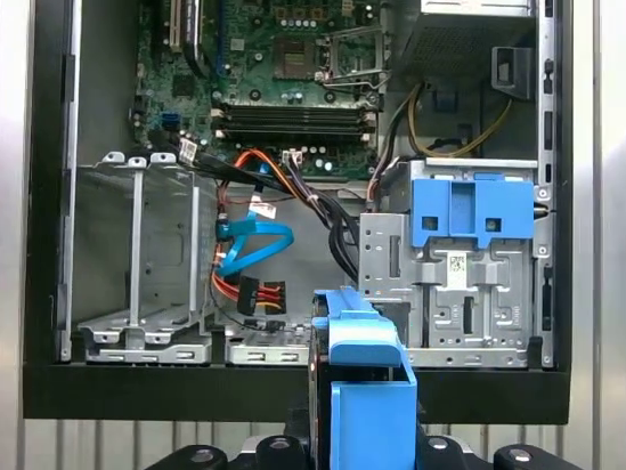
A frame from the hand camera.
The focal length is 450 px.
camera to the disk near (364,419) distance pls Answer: The camera is 109 mm from the disk near (364,419).
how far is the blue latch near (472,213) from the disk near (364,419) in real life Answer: approx 222 mm
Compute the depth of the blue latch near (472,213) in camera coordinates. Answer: 301 mm, roughly.
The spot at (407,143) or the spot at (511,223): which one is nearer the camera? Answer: The nearer one is the spot at (511,223).
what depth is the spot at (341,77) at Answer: 447 mm, roughly.
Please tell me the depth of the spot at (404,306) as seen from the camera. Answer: I'd estimate 308 mm.
